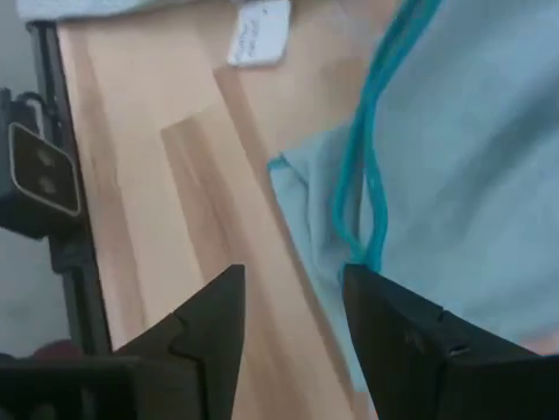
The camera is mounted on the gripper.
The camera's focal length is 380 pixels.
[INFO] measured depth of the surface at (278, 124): 0.210 meters
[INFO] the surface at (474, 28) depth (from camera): 0.172 meters
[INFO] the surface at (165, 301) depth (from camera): 0.183 meters
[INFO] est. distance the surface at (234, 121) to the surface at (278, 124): 0.026 meters
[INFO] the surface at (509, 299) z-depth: 0.159 meters
